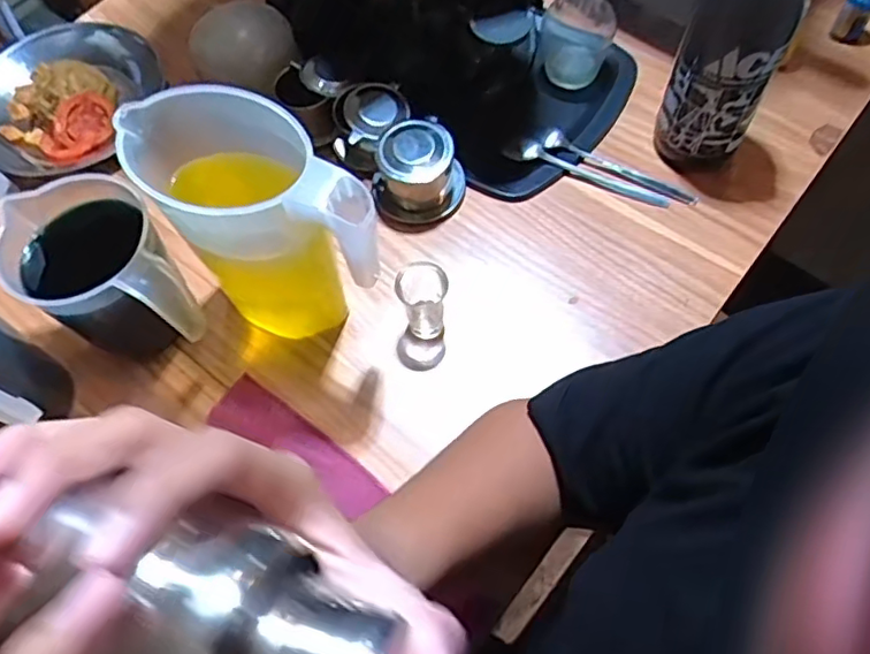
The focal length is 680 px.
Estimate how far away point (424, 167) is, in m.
0.630
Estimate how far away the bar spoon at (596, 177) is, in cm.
67.4
